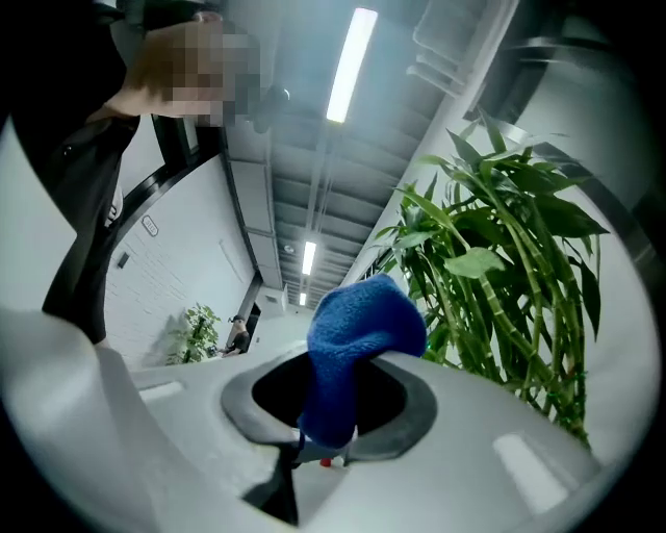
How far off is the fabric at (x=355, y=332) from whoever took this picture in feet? 0.3
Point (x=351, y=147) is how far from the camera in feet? 5.6
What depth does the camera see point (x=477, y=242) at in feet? 1.0
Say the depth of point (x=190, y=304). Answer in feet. 6.7
